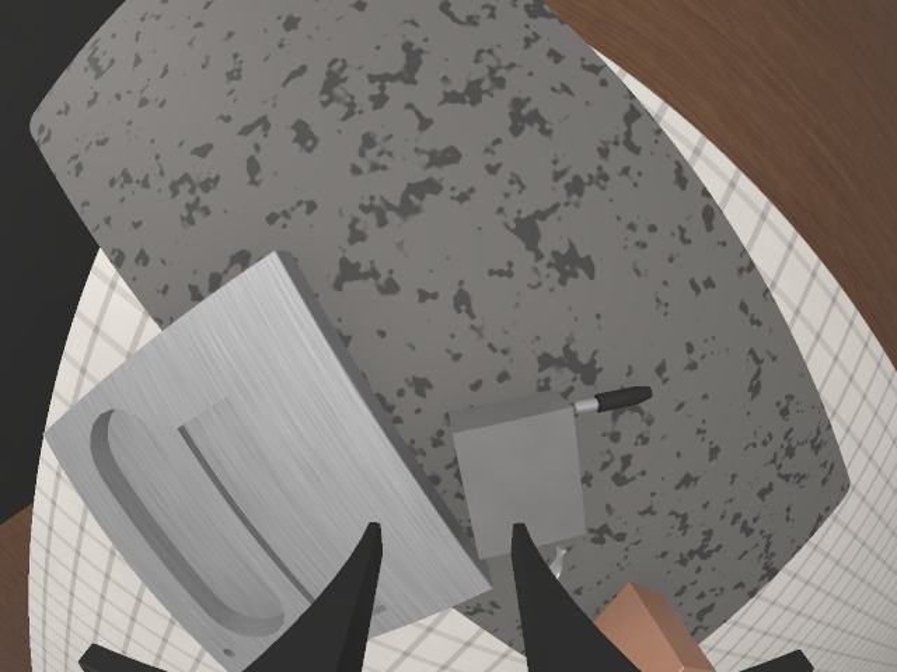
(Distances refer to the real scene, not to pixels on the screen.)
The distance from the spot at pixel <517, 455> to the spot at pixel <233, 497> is 128 millimeters.
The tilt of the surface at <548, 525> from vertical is 90°.
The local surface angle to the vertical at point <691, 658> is 0°.
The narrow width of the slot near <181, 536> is 50 millimeters.
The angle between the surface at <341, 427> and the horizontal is 0°.
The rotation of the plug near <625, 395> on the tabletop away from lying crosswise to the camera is 8°.
